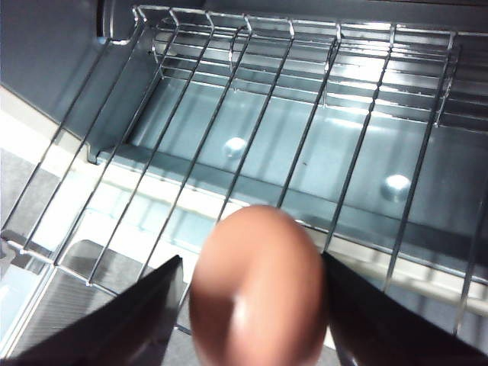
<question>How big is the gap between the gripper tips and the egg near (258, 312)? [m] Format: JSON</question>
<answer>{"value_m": 0.028}</answer>
